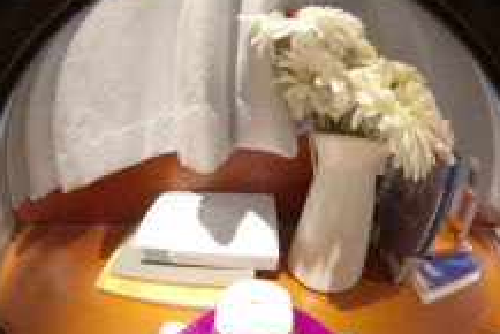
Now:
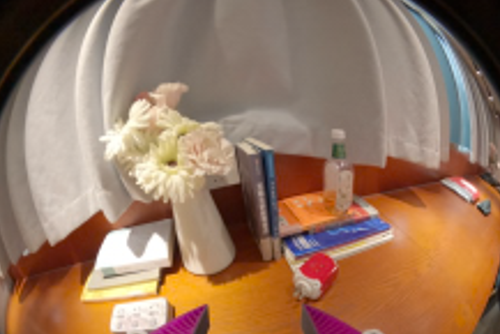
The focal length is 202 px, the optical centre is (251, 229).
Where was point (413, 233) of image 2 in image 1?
[486, 277]
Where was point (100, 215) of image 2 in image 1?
[155, 164]
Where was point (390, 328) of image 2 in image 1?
out of view
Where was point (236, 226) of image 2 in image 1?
hidden
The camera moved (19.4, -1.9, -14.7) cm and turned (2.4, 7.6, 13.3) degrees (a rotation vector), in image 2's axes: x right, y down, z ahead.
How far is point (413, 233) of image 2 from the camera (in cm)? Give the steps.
Match in image 1: (486, 277)
Lens distortion: too large to triangulate
Depth ~ 42.3 cm
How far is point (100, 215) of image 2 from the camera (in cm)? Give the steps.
Match in image 1: (155, 164)
Lens distortion: too large to triangulate
Depth ~ 47.9 cm
